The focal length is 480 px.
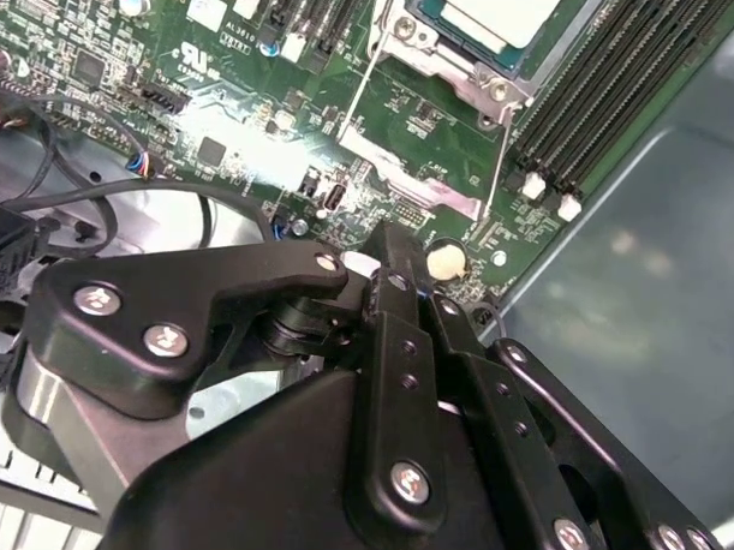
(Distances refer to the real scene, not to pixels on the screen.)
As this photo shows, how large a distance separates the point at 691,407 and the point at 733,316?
30mm

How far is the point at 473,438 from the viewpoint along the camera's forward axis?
0.285ft

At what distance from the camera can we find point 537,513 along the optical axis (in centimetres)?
6.8

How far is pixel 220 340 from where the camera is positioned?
0.318 ft

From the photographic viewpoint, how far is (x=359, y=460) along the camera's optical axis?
0.07 meters

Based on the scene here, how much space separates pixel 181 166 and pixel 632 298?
200 millimetres

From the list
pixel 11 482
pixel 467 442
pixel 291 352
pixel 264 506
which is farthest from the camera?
pixel 11 482

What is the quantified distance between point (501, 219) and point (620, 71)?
7.8 centimetres

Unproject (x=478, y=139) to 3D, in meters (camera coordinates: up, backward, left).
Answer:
(0.061, -0.214, -0.050)

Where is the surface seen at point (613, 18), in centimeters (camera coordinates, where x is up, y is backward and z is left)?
(10.2, -18.8, -9.7)

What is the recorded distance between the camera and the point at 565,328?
0.669 ft

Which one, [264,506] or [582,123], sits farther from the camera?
[582,123]

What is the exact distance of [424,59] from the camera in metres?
0.19

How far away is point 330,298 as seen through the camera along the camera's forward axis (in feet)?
0.39

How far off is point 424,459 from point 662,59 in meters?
0.21

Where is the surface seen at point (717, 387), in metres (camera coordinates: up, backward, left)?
(-0.032, -0.134, -0.099)

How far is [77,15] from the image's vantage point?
0.619 feet

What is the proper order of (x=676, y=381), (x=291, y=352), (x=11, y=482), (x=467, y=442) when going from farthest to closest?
1. (x=11, y=482)
2. (x=676, y=381)
3. (x=291, y=352)
4. (x=467, y=442)

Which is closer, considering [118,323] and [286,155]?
[118,323]

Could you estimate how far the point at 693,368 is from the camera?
0.472 ft

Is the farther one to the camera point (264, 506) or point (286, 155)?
point (286, 155)

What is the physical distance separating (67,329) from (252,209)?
0.16m

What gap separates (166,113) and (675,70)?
21.8 cm
